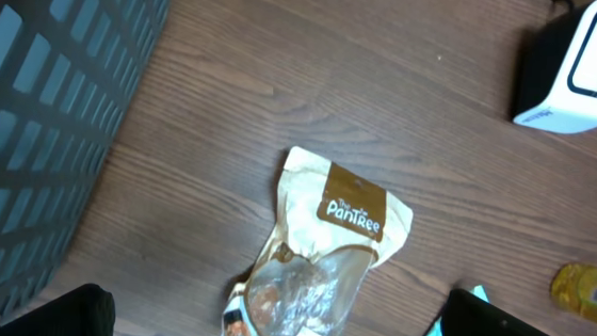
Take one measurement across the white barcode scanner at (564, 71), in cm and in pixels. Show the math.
True span ≈ 12.9 cm
Edges: (564, 15), (564, 132)
Apparent span = 132 - 15 = 117 px
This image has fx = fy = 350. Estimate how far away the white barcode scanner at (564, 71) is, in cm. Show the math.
Distance = focal length × true span / apparent span = 350 × 12.9 / 117 = 38.6 cm
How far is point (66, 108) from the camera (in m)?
0.210
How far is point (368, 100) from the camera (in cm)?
39.4
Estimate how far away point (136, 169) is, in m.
0.358
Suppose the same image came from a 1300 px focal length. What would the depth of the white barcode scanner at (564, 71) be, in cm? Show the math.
Distance = focal length × true span / apparent span = 1300 × 12.9 / 117 = 143.3 cm
